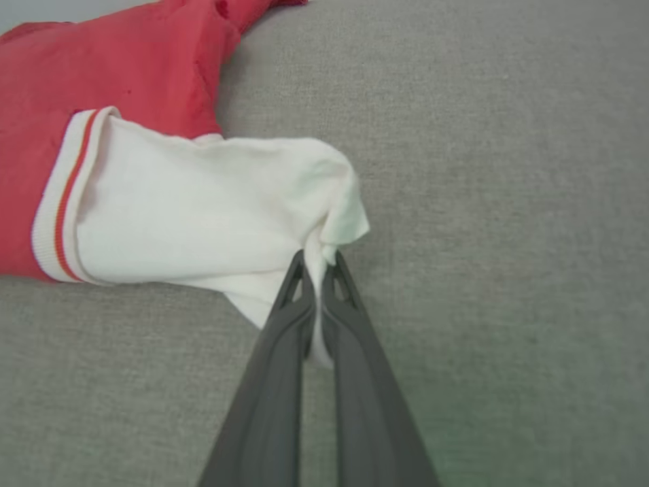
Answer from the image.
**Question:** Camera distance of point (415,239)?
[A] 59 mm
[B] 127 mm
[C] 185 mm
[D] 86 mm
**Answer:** B

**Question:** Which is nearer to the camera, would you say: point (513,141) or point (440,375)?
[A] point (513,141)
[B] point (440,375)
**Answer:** B

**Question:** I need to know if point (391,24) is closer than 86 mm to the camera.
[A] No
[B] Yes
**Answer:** A

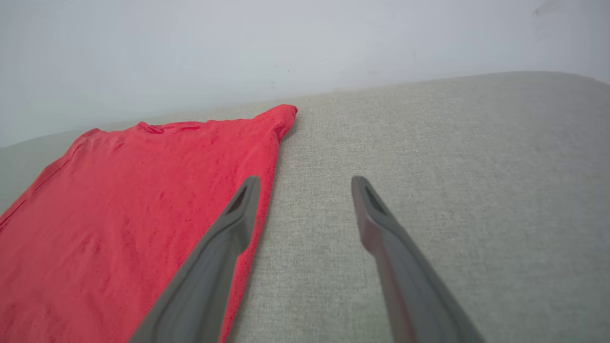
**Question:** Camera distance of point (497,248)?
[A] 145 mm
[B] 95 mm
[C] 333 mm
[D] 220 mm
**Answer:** A

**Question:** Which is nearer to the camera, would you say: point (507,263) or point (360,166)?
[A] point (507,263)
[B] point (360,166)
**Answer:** A

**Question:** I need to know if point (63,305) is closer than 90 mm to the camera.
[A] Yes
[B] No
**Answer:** B

